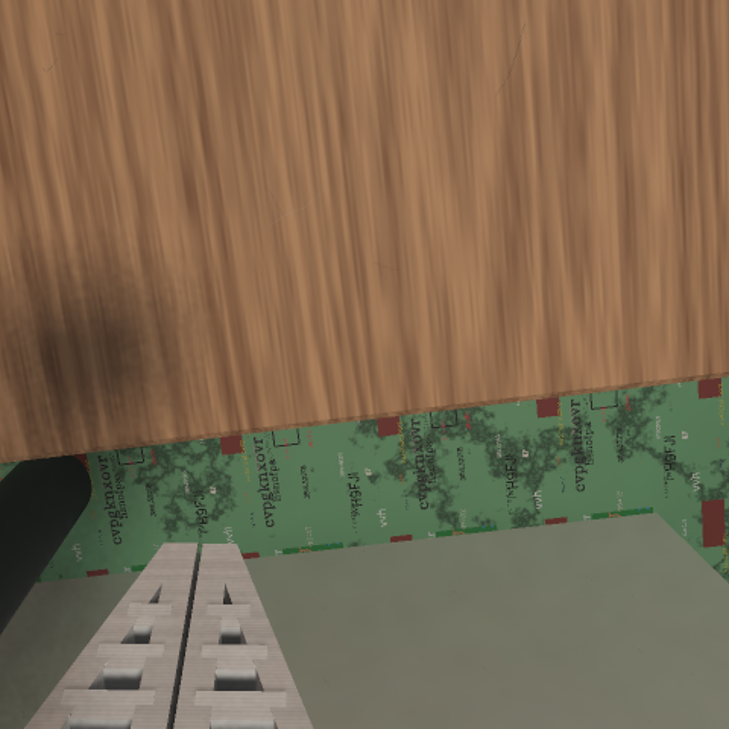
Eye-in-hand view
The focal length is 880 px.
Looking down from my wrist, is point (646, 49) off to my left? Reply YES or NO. NO
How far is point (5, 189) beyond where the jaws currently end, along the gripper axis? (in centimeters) 13.0 cm
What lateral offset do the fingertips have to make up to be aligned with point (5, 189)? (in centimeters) left: 6.1 cm
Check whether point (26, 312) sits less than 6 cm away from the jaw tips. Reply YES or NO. NO
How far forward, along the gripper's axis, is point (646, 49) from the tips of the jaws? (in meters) 0.137 m
